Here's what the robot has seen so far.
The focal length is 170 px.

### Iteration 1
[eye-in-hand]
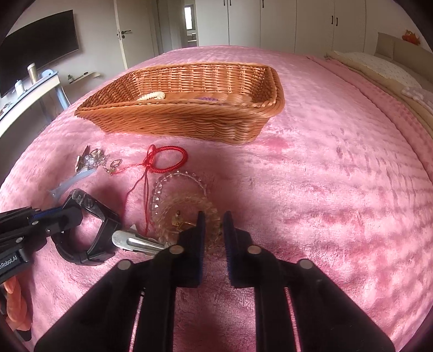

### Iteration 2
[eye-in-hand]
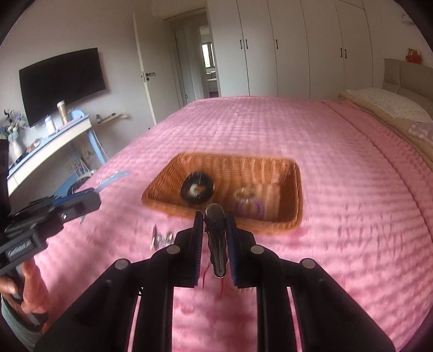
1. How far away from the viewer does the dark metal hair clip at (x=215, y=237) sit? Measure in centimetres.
11.5 cm
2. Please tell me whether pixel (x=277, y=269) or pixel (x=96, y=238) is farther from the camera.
pixel (x=96, y=238)
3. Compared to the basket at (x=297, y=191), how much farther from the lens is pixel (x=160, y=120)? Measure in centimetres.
208.4 cm
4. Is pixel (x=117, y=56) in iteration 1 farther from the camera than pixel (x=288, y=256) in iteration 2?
yes
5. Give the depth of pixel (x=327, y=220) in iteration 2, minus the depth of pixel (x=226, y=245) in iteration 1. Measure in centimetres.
18.4 cm
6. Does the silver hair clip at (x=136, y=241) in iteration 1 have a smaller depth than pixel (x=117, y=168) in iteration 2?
yes
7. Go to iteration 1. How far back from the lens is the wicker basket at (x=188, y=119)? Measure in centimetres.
16.3 cm
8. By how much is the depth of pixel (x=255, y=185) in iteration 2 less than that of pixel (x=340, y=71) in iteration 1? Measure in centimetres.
23.3 cm
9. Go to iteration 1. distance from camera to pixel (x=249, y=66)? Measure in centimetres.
24.5 cm
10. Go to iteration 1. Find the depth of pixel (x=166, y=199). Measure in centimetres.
13.9 cm
